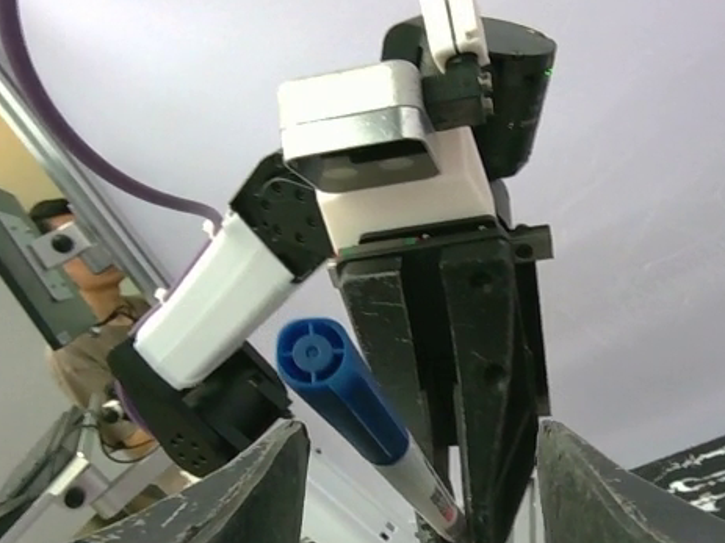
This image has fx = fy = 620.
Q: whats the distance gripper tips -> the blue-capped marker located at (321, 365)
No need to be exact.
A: ~6 centimeters
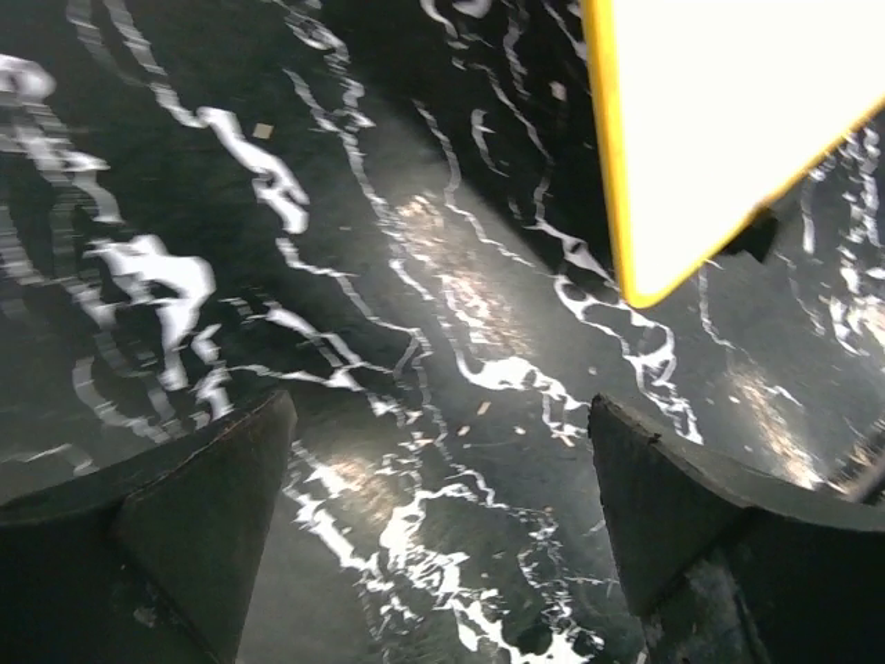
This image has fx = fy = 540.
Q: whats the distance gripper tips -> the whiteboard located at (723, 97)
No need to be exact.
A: ~13 centimeters
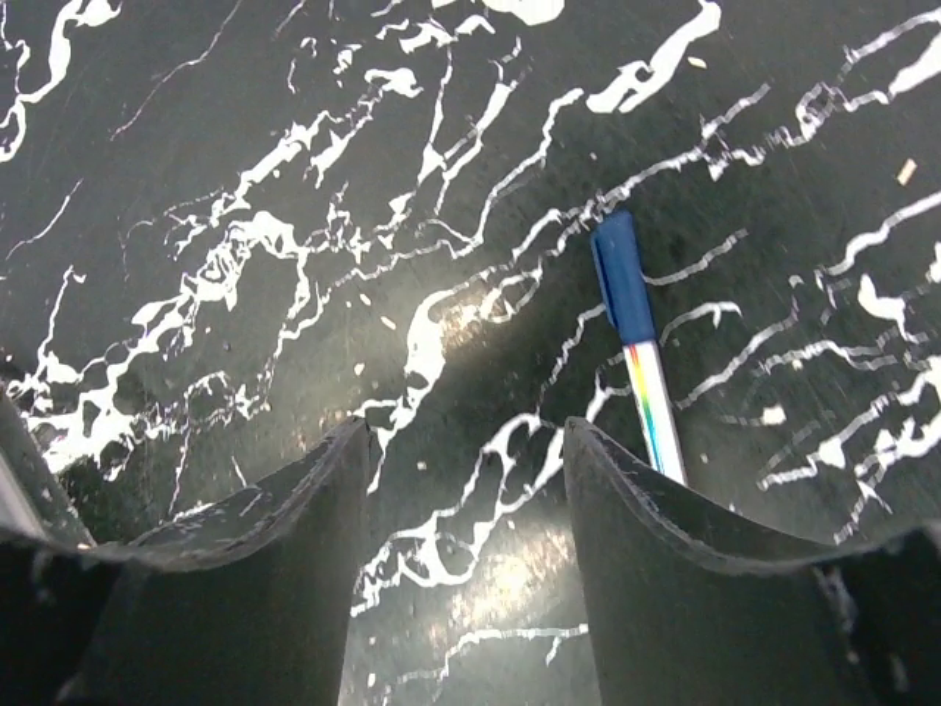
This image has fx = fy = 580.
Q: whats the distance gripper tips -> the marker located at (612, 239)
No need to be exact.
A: ~9 centimeters
